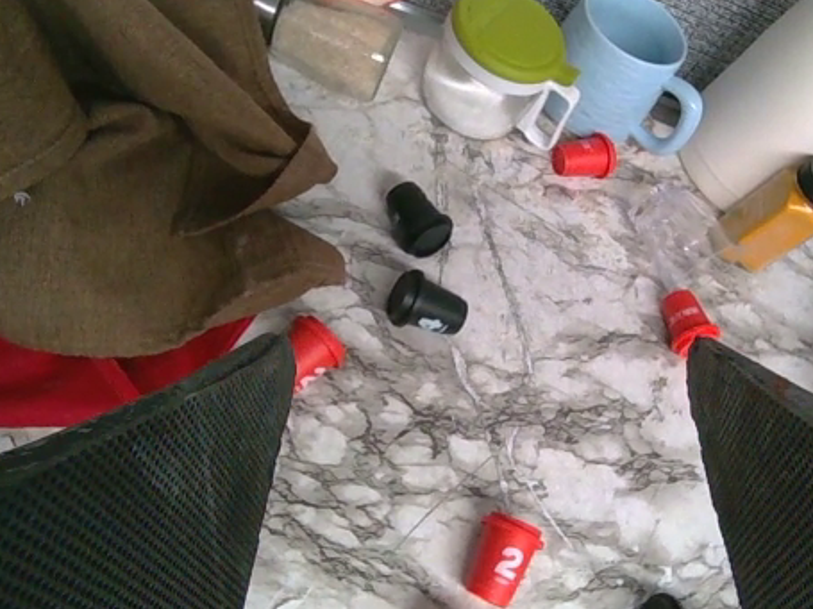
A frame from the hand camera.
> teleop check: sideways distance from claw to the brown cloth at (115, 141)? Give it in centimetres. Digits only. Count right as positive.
-17.7
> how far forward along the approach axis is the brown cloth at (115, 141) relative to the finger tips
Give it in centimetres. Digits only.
17.8
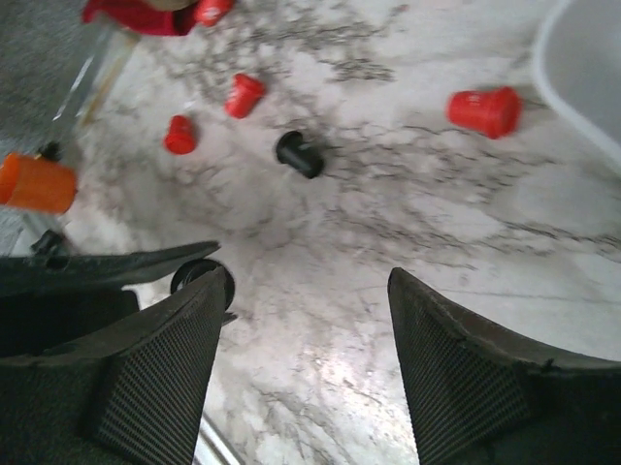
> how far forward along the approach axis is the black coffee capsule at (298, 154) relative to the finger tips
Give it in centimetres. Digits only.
19.9
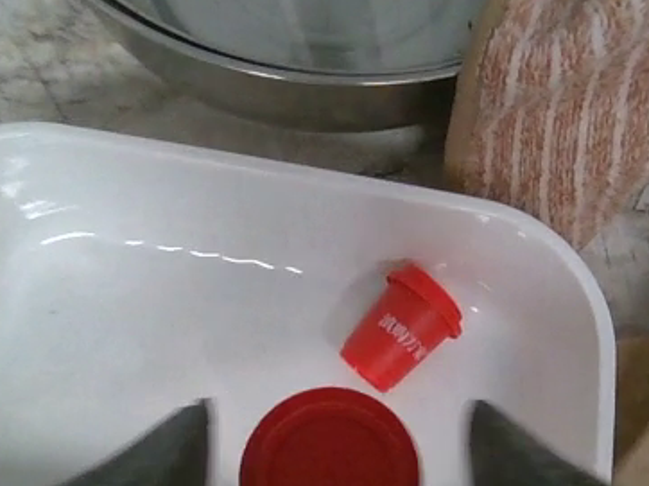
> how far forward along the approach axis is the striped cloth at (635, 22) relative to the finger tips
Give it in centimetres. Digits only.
12.8
